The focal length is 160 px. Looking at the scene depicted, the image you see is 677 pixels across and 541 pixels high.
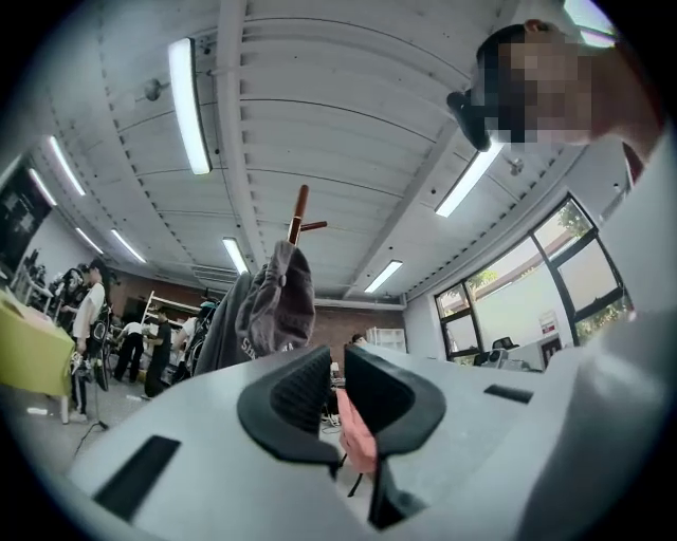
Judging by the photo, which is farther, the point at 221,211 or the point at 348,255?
the point at 348,255

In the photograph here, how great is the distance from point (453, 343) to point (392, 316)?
1.789 meters

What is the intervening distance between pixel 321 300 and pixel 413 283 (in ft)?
7.882

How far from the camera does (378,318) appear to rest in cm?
428.6

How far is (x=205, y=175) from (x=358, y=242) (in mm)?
2310

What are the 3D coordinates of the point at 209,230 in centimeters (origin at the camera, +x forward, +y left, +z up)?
(222.6, 217.2, 64.3)

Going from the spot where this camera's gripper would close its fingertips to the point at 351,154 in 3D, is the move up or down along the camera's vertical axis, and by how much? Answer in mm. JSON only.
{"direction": "up", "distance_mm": 1185}

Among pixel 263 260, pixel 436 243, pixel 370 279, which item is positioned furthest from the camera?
pixel 370 279

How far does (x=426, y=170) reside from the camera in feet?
4.416

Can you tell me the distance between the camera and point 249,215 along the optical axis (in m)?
1.908

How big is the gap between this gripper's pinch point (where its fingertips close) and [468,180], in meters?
1.821

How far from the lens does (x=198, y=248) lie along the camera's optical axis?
262.1 centimetres

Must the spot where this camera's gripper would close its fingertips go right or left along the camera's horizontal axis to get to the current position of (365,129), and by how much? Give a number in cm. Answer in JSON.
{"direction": "right", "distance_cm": 23.1}

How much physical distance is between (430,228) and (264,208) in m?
2.413

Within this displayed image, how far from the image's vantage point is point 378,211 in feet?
6.551

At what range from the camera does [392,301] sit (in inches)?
171.77

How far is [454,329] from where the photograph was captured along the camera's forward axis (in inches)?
121.72

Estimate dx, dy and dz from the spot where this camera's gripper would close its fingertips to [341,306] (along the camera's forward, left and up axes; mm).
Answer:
(4078, -51, -967)

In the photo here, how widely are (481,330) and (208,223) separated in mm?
5259

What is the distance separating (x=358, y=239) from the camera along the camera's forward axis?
2.467 metres

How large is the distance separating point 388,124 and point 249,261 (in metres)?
3.204

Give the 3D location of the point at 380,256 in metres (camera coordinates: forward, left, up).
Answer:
(2.683, -0.710, 0.218)

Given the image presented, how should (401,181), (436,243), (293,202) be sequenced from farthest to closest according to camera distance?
(436,243)
(293,202)
(401,181)

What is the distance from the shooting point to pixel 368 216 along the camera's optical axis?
6.758 ft

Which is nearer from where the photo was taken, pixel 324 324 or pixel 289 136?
pixel 289 136

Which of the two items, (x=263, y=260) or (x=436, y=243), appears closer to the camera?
(x=436, y=243)

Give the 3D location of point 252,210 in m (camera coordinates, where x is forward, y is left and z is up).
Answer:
(1.925, 1.164, 0.784)
